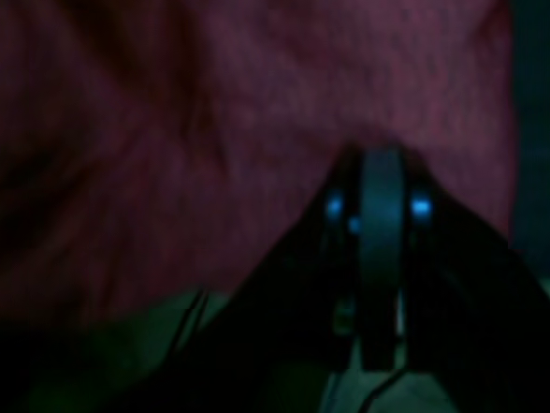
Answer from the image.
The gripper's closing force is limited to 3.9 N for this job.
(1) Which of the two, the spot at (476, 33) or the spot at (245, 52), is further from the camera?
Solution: the spot at (245, 52)
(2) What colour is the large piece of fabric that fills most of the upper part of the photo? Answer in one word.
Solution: Red
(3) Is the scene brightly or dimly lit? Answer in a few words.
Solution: Very dimly lit.
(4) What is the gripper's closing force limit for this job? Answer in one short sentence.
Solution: The closing force limit is 3.9 N.
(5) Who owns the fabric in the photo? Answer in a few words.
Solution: The photo can't tell.
